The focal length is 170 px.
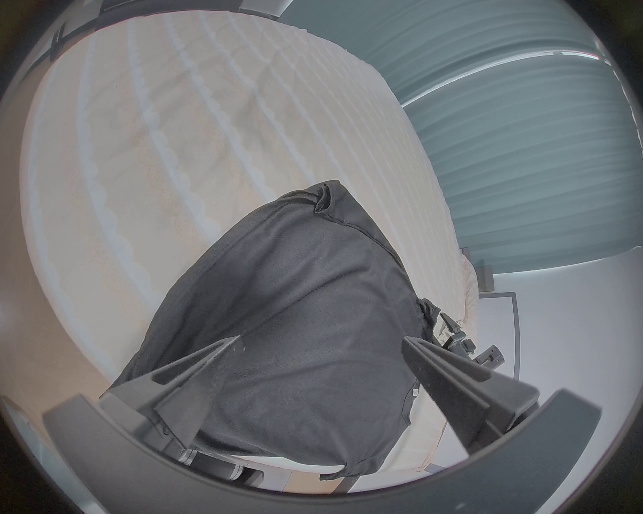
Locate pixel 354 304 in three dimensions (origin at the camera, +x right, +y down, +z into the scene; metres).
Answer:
(0.050, 0.071, 0.254)

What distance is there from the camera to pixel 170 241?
12.2 centimetres

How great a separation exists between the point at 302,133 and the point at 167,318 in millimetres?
293

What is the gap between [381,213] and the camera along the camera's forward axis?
35.5 cm

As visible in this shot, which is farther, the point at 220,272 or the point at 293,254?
the point at 293,254

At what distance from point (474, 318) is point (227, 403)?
1.343 m

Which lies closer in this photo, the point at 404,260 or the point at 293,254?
the point at 293,254

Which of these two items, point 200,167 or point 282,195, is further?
point 282,195

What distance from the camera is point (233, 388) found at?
13.1 cm

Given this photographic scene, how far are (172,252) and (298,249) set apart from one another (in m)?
0.131

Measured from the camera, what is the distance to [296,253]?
0.662ft

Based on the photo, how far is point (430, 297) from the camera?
503mm

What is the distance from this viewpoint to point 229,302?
14.7 cm

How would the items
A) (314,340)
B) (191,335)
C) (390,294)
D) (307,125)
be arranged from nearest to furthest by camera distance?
(191,335) → (314,340) → (307,125) → (390,294)

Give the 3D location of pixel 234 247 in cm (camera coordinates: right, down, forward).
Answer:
(-8.3, -1.0, 15.6)

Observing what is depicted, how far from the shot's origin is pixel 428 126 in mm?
1008

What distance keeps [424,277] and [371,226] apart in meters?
0.310

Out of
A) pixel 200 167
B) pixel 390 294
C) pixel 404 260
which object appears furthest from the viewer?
pixel 404 260

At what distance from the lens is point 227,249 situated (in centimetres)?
15.2

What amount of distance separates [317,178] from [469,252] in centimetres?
189.8

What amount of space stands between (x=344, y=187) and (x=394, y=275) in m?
0.209

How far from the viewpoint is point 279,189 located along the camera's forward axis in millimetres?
201

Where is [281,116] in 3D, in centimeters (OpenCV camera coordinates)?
(-5.9, -21.3, 21.5)
